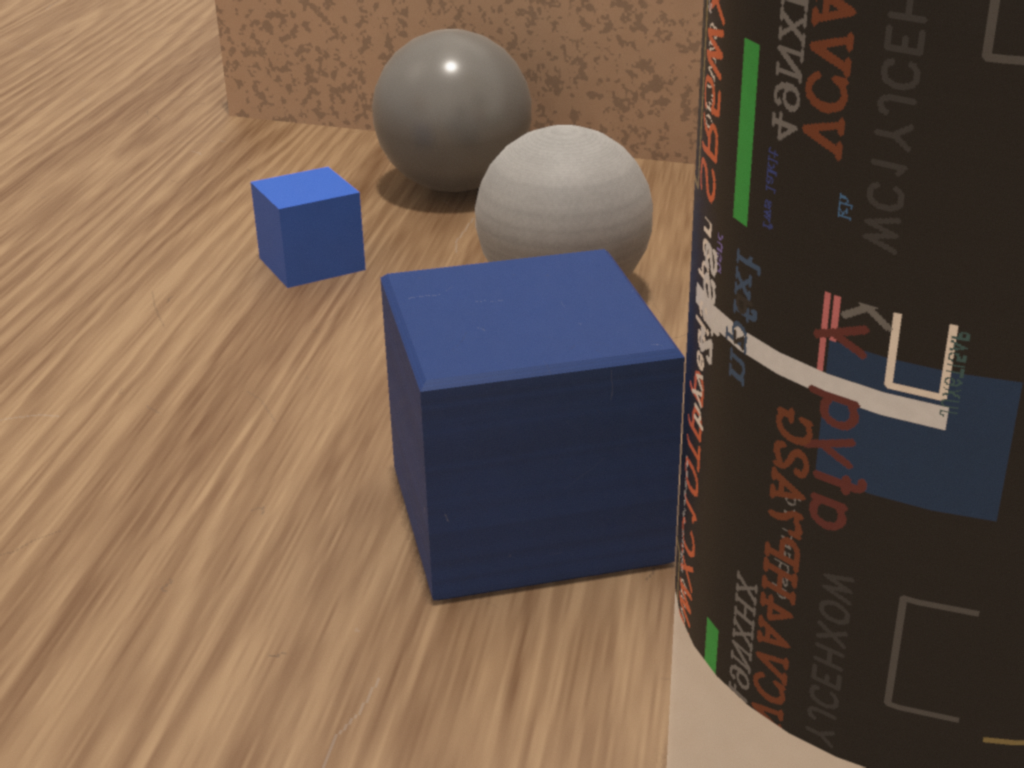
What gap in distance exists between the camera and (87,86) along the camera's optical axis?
0.466 metres

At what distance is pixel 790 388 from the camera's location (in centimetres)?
12.0

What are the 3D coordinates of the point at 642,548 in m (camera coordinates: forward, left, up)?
(0.222, -0.021, -0.027)

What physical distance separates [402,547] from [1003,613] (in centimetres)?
12.9

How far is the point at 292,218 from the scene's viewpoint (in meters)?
0.315

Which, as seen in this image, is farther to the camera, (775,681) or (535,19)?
(535,19)

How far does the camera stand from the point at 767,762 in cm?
14.1

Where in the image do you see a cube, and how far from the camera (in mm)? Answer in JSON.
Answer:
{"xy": [308, 226], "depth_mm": 318}

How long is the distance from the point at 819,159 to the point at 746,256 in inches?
0.53

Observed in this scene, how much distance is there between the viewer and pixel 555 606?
218 mm

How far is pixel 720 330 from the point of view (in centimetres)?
12.8

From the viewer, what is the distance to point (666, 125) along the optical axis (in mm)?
387

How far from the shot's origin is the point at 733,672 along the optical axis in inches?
5.54

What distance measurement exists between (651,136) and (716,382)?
0.884 ft

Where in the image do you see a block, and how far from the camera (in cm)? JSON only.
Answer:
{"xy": [532, 421], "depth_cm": 20.6}

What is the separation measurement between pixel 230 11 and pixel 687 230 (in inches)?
6.52

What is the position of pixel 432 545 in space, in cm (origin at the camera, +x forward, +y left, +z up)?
(21.3, 1.2, -2.5)

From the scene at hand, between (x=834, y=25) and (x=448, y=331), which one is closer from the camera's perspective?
(x=834, y=25)

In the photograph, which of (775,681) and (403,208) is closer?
(775,681)
